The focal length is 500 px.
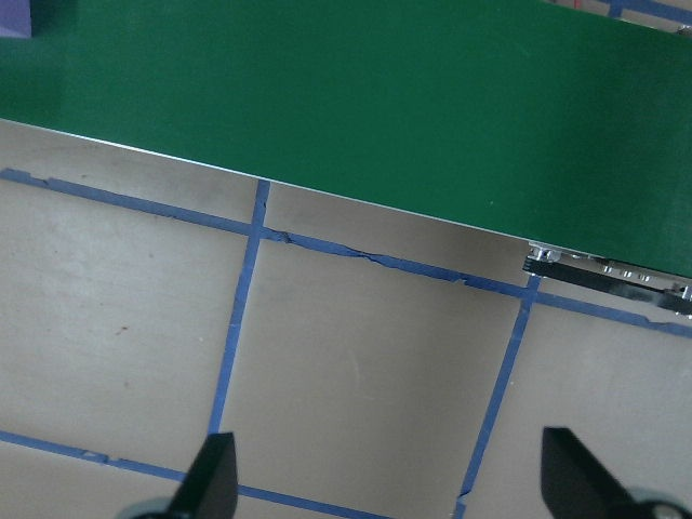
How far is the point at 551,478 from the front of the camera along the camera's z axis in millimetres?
138

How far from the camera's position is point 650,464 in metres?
0.46

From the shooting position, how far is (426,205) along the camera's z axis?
1.139ft

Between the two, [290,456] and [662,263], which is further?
[290,456]

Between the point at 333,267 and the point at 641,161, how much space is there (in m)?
0.24

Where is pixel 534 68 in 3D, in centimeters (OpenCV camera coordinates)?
(12.1, -12.5, 32.8)

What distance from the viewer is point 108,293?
0.43m

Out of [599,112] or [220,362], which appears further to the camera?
[220,362]

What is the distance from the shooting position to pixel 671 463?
0.46 meters

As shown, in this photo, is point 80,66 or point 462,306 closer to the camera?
point 80,66

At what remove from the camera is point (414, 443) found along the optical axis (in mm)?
459

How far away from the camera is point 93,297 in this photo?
43.6 cm

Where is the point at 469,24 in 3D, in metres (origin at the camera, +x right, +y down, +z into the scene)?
(0.077, -0.152, 0.323)

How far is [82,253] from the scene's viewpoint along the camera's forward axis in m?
0.43

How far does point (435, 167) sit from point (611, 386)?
26.9cm

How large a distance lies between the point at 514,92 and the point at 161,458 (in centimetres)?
43.2

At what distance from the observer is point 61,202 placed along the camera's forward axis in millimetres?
421

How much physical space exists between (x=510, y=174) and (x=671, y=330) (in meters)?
0.23

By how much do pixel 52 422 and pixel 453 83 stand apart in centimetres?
45.3

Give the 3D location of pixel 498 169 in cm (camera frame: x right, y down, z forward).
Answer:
(10.1, -6.1, 34.2)

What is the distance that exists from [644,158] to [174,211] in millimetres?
359
